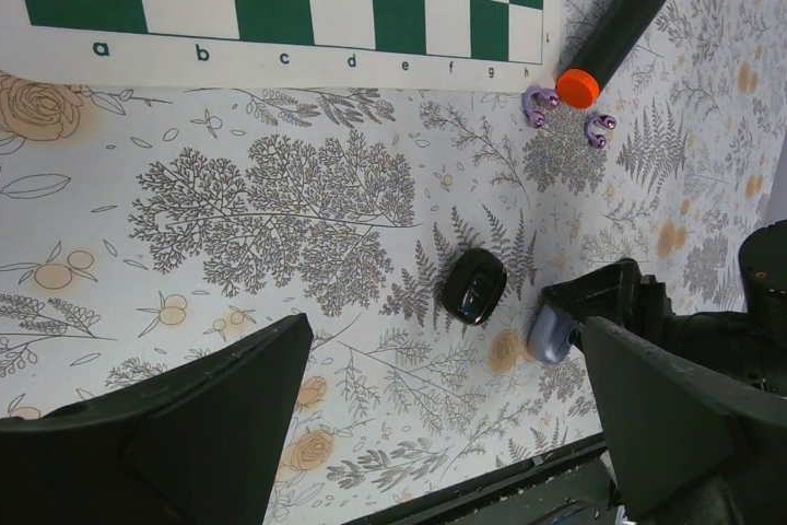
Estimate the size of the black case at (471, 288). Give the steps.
True span ≈ 5.2 cm
Edge pixels: (457, 318), (490, 253)
Apparent span = √((490 − 457)² + (318 − 253)²) = 73 px
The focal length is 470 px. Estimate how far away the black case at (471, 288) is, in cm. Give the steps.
Depth = focal length × true span / apparent span = 470 × 5.2 / 73 = 33.5 cm
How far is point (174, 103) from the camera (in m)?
0.205
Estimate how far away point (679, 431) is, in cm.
8.6
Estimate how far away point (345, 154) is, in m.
0.265
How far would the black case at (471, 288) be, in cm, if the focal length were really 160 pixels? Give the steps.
Depth = focal length × true span / apparent span = 160 × 5.2 / 73 = 11.4 cm
